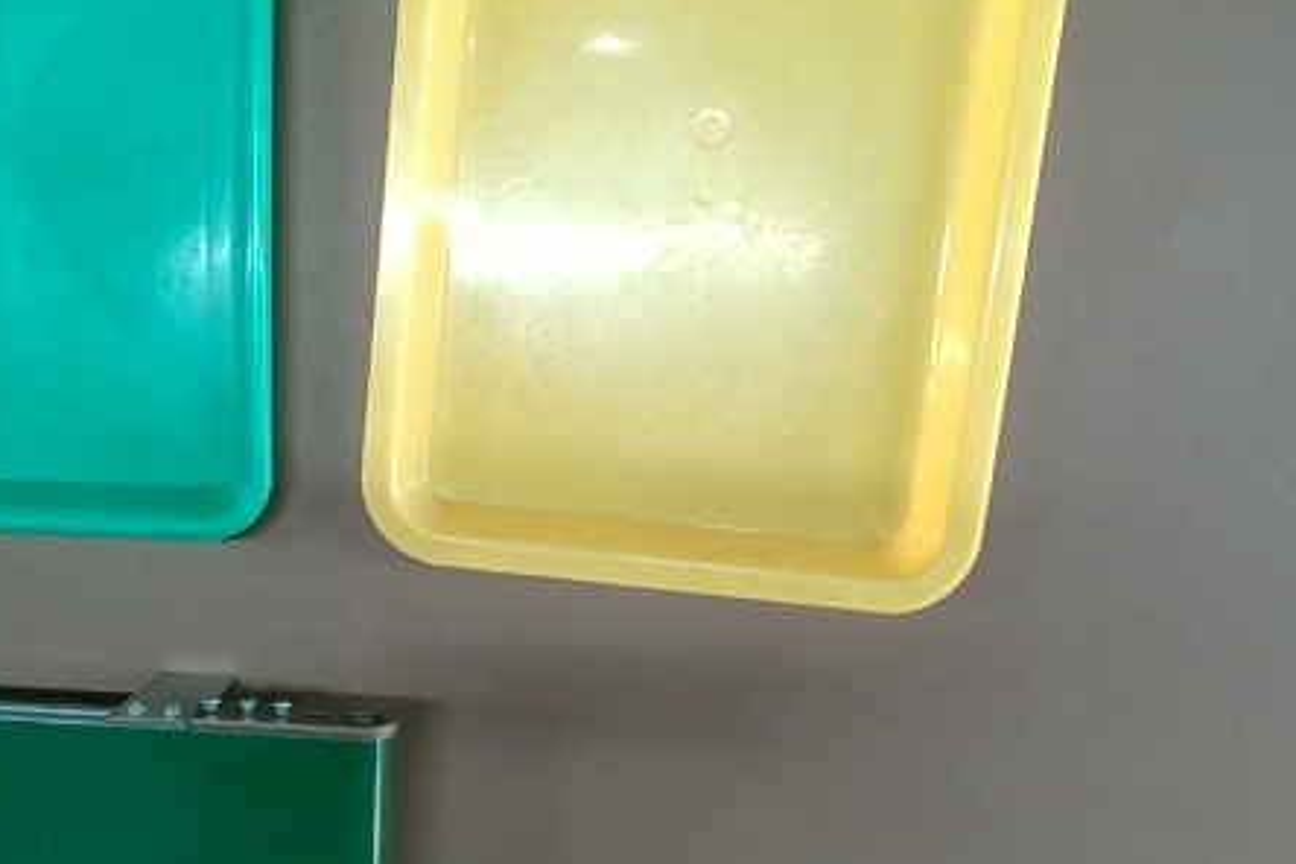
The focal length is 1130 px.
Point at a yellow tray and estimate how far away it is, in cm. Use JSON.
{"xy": [725, 94], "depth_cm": 48.0}
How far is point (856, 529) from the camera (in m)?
0.506
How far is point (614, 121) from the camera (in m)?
0.482
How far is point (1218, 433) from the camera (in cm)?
49.9
